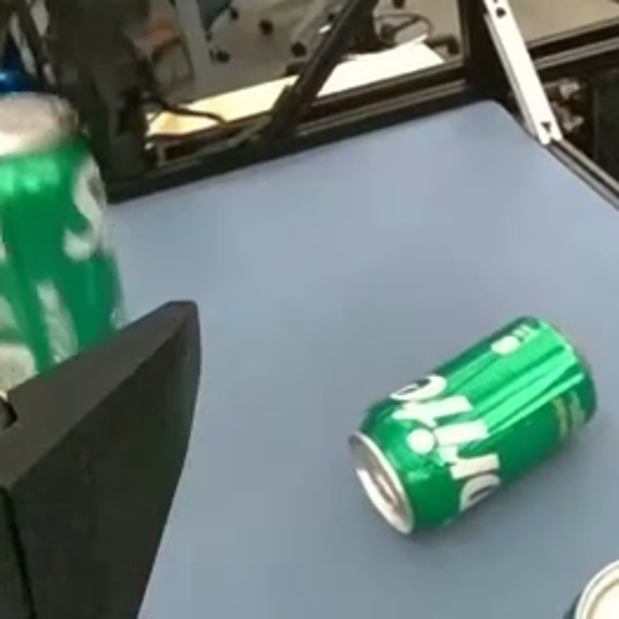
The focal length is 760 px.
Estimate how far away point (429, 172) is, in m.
0.661
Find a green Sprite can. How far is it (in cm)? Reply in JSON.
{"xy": [448, 441], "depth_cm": 35.8}
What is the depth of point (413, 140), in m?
0.710
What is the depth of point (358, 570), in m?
0.373
